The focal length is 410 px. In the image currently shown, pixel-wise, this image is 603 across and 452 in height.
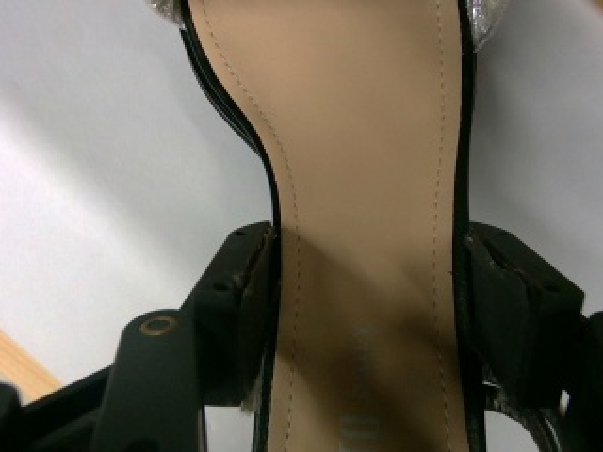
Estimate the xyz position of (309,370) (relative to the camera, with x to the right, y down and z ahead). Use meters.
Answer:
(0.002, 0.030, 0.086)

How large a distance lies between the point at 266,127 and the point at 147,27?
9.8 centimetres

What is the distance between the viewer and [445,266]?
87mm

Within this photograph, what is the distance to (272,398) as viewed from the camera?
0.085 meters

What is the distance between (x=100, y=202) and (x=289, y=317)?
4.58 inches

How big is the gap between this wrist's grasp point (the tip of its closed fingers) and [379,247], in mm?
23

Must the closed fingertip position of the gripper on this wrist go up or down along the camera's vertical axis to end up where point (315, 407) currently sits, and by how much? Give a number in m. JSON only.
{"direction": "down", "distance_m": 0.031}

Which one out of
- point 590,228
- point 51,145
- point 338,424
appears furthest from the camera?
point 51,145

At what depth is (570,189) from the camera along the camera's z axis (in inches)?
5.63

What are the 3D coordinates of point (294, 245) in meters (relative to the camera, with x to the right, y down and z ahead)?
(-0.001, 0.004, 0.091)

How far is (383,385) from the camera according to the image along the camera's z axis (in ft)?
0.274

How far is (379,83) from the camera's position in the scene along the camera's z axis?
0.092 metres

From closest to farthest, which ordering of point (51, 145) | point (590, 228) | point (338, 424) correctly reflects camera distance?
point (338, 424) → point (590, 228) → point (51, 145)

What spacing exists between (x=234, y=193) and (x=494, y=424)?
13.8 centimetres

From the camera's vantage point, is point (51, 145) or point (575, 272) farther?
point (51, 145)

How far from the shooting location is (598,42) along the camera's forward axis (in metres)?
0.136

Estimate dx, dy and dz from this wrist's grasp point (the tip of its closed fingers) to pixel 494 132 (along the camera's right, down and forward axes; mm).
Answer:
(54, -41, 33)

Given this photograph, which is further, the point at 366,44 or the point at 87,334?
the point at 87,334

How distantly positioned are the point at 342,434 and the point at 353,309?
0.082ft

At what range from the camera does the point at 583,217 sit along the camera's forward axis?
144mm

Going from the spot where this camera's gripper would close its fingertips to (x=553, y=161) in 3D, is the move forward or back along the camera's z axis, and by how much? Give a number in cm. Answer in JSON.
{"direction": "forward", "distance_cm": 3.1}

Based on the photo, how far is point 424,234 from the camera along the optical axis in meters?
0.088

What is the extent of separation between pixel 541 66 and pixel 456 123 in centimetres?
7.9

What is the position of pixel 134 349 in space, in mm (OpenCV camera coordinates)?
(-25, 19, 63)

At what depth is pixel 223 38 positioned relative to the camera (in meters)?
0.096

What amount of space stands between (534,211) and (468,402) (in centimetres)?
9.3
